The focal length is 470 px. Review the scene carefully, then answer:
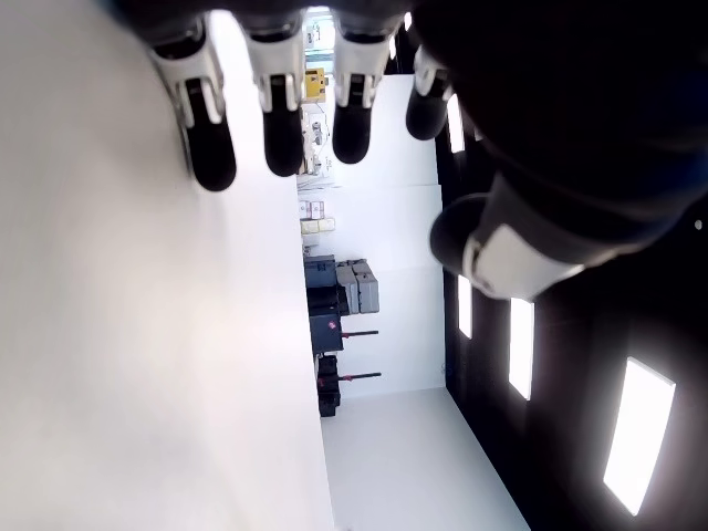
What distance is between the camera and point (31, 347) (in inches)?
1.77

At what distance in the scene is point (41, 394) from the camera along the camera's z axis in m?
0.046

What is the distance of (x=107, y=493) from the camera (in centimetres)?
5.7

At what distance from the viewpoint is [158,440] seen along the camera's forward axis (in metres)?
0.081

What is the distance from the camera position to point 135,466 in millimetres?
69

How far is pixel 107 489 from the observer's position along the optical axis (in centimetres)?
5.7
